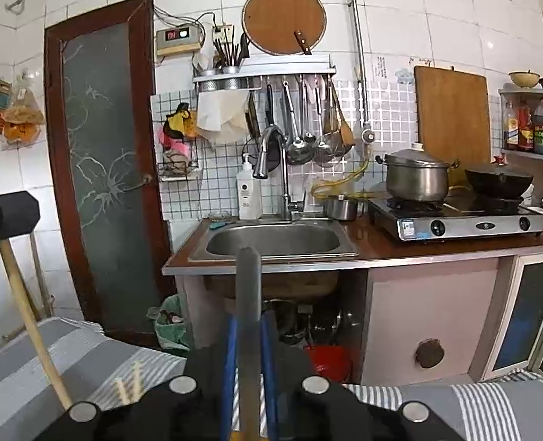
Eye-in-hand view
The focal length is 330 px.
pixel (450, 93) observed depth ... 1.312 m
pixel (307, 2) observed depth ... 1.228 m
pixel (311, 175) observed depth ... 1.391 m
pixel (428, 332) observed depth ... 1.054 m
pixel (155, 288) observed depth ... 1.603 m
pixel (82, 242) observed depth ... 1.555 m
